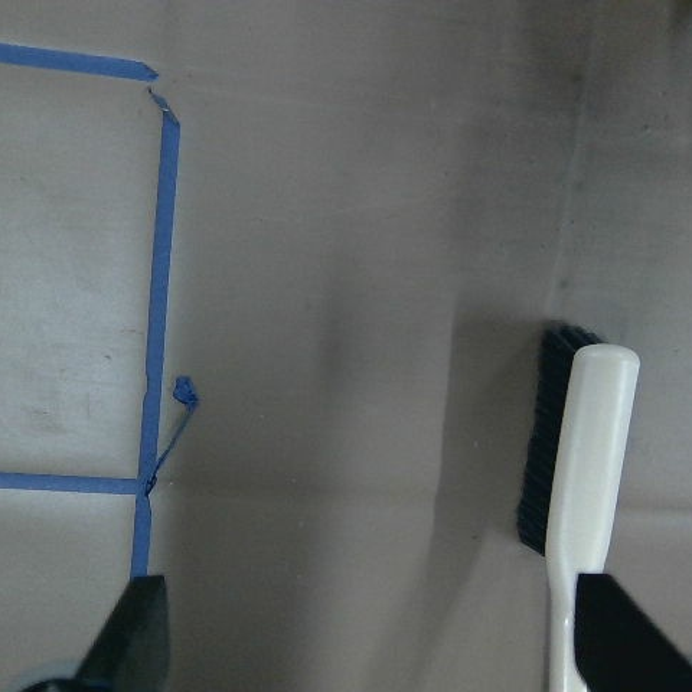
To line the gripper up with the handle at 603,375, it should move 14.2cm to the right and 2.0cm up.
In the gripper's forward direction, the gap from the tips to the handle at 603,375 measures 21.1cm.
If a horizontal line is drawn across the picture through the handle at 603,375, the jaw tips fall below it.
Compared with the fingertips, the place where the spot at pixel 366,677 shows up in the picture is lower.
